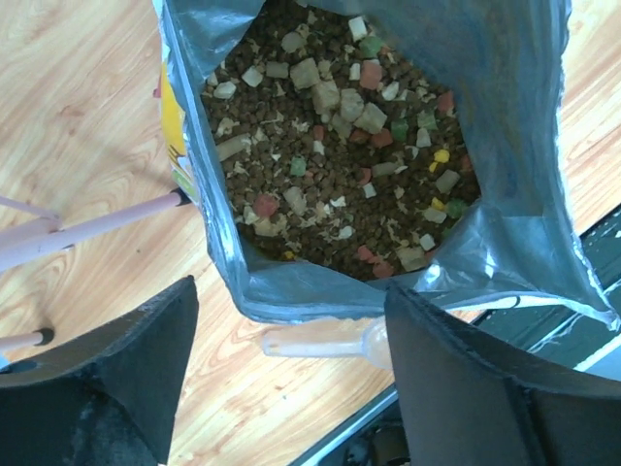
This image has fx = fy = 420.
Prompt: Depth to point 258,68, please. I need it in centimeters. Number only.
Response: 29.1

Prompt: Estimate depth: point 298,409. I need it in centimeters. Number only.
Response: 50.8

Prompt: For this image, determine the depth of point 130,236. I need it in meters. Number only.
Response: 0.455

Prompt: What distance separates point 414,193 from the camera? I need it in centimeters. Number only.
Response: 32.0

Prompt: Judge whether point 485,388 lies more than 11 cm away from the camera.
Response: no

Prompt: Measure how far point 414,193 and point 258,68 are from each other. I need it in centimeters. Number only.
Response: 14.5

